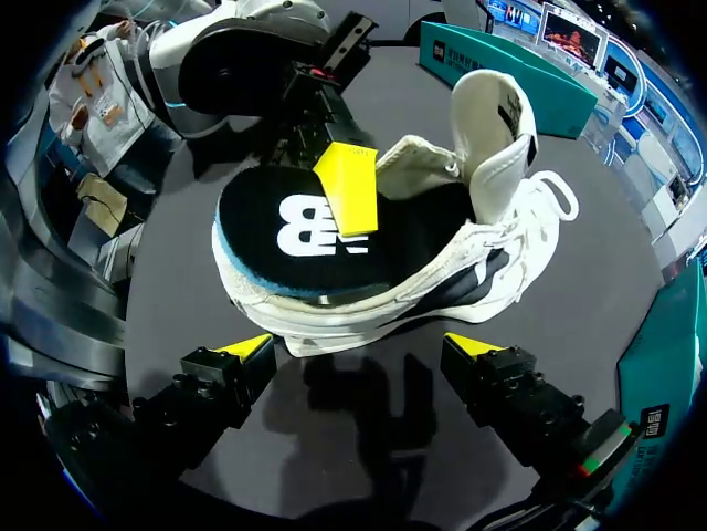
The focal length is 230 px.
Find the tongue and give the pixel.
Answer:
(492, 116)

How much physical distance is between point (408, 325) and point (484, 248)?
103 millimetres

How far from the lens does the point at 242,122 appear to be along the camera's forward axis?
14.07 inches

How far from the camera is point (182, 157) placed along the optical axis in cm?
33.0

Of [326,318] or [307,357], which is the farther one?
[307,357]

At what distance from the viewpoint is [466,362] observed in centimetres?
7.8

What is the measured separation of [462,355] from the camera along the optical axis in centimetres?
8.4

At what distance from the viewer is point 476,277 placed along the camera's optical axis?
0.418ft

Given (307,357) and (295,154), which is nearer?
(295,154)

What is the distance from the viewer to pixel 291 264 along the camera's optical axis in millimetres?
80

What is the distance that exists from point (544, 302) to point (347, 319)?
20.8cm

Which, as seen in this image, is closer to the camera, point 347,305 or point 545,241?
point 347,305

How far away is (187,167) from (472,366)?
46.0cm

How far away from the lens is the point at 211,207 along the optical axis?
0.844 ft

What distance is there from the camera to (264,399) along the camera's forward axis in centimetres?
15.7

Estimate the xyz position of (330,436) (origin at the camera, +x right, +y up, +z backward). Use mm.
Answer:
(-22, -143, -143)

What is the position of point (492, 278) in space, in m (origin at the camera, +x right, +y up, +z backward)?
(0.093, -0.016, -0.144)
